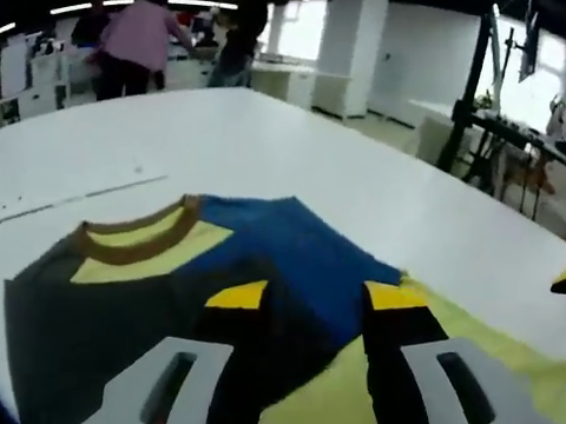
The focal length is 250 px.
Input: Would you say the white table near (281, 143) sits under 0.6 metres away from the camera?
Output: yes
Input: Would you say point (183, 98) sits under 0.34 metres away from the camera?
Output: no
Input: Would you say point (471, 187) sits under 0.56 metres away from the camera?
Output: yes
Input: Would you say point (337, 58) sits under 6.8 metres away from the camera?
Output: yes
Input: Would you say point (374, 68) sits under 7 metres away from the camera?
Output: yes
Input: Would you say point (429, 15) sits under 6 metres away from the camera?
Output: yes
